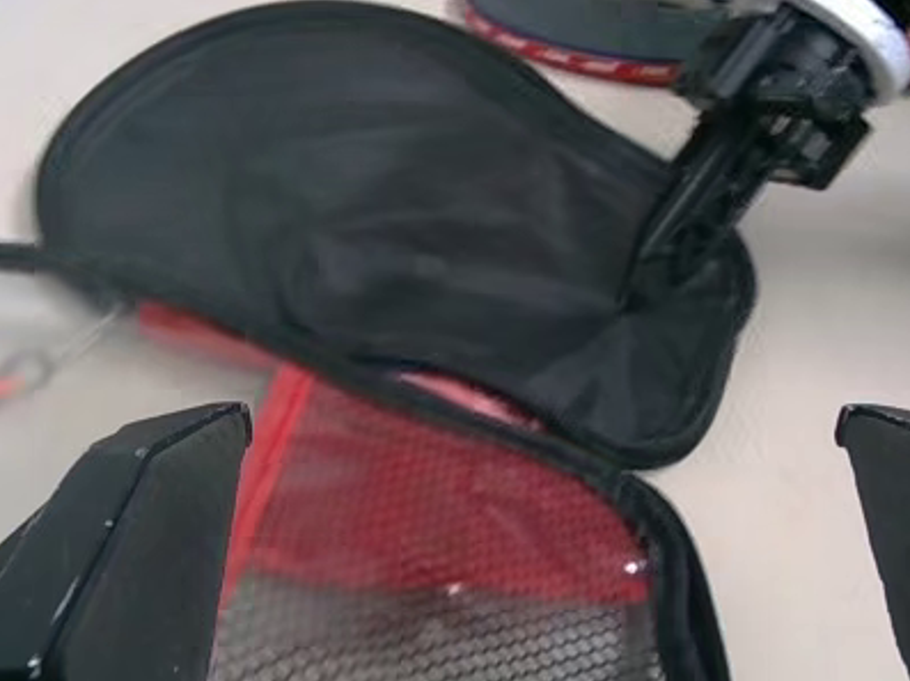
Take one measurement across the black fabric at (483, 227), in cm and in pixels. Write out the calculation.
Actual size ≈ 28.0 cm
Opposite edges: (89, 96), (745, 315)
Size in pixels = √((745 − 89)² + (315 − 96)²) = 692 px
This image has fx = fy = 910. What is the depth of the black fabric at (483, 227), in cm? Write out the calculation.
Distance from the camera = focal length × actual size ÷ size in pixels = 910 × 28.0 ÷ 692 = 36.8 cm
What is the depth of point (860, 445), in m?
0.102
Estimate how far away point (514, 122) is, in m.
0.399
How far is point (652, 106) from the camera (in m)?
0.436
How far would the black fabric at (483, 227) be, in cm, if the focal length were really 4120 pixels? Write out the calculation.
Distance from the camera = focal length × actual size ÷ size in pixels = 4120 × 28.0 ÷ 692 = 166.7 cm
